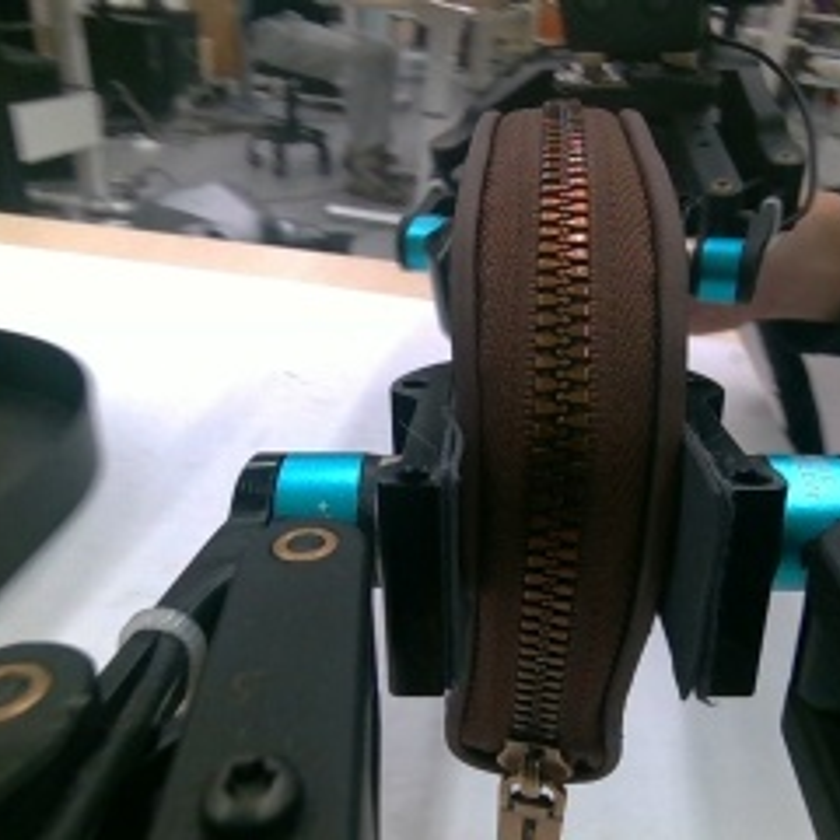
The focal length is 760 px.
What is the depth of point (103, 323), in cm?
40.2
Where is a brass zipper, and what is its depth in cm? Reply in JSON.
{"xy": [530, 761], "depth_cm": 9.9}
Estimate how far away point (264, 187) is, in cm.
290.4
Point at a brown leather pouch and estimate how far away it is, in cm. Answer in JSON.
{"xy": [568, 232], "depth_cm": 8.7}
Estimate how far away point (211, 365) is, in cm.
37.3
